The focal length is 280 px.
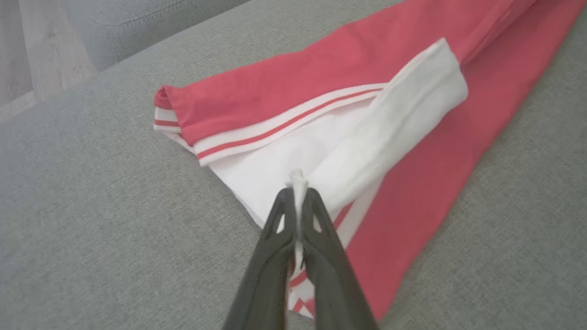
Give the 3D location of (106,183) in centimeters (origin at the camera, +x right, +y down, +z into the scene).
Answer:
(-13.1, 1.3, 19.6)

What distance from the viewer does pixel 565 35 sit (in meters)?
0.220

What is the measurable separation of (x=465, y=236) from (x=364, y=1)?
0.243 meters

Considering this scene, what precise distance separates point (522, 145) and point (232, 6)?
1.470ft

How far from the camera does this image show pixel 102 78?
0.940 ft

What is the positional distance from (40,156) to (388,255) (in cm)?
27.3

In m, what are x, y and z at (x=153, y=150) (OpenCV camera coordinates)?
(-0.102, -0.010, 0.206)

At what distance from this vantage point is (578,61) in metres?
0.209

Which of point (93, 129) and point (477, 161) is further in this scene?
point (93, 129)

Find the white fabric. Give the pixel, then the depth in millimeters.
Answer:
(388,119), 125 millimeters

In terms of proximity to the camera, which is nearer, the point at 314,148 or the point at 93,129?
the point at 314,148

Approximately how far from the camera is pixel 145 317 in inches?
5.70

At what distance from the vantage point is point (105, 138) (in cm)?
22.1

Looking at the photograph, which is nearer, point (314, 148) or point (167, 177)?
point (314, 148)

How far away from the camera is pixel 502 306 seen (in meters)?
0.135

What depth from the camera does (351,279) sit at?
0.067 metres

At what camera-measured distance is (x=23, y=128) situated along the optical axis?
25.5 centimetres

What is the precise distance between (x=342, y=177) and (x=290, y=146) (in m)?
0.053
